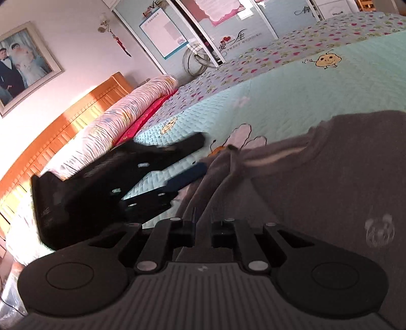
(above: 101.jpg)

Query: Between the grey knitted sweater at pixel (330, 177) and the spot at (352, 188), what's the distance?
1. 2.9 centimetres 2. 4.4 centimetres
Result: 1.
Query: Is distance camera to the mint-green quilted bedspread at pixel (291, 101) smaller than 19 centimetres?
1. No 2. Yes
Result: 1.
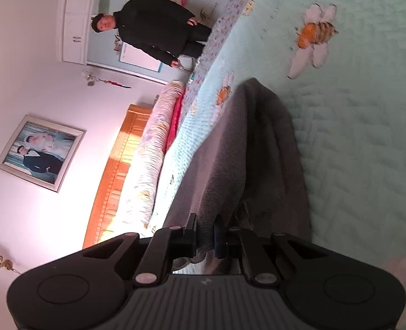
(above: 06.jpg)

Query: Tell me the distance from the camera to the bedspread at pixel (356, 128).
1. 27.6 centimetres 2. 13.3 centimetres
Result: 2.
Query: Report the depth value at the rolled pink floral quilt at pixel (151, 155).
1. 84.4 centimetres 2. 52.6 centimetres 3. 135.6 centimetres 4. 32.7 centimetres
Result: 3.
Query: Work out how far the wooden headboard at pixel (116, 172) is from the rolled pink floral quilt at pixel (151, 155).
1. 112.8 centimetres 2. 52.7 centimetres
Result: 2.
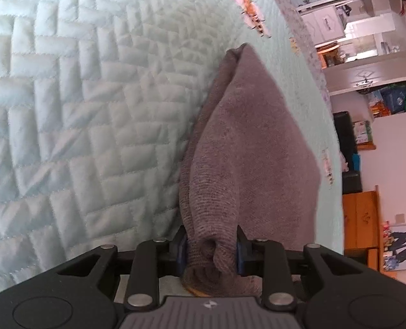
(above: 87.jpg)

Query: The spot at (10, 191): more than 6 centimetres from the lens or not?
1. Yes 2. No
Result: 1.
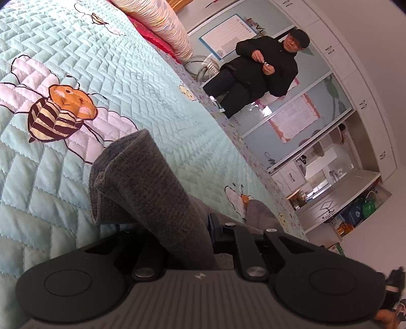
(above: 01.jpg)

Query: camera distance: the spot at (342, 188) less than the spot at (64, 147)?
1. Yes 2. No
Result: 2.
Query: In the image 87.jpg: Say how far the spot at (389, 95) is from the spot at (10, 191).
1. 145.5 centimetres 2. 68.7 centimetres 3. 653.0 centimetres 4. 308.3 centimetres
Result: 4.
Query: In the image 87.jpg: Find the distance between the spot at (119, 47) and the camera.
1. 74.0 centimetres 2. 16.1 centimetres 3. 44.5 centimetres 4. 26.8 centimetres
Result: 2.
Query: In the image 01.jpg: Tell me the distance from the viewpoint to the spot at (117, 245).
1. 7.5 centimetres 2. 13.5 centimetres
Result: 1.
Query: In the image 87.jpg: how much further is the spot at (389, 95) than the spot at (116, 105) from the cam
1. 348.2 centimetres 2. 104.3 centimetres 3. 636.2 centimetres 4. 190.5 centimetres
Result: 4.
